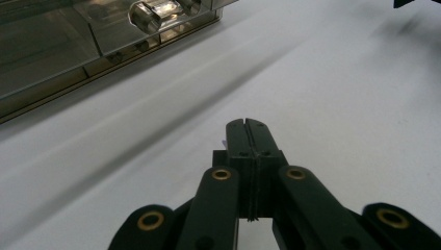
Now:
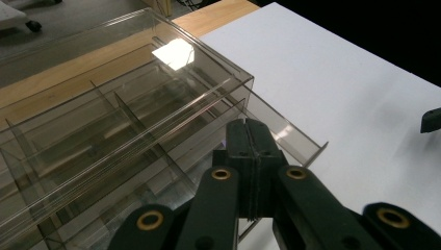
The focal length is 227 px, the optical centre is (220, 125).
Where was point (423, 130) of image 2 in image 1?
[396, 6]
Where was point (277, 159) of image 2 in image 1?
on the gripper
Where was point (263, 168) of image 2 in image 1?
on the gripper
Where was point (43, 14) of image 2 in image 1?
out of view
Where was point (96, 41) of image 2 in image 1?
out of view
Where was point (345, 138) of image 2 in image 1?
[325, 21]
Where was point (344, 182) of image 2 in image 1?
[321, 49]
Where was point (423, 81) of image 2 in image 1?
out of view
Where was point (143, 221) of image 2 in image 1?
on the gripper
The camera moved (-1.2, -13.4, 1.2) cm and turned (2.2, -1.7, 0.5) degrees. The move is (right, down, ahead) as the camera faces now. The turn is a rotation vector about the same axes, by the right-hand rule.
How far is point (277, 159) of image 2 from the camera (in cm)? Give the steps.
Same point in image 1: it moves with the camera, so can't triangulate
Estimated depth ≈ 8.1 cm
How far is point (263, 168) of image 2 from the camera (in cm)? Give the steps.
Same point in image 1: it moves with the camera, so can't triangulate
Estimated depth ≈ 8.0 cm
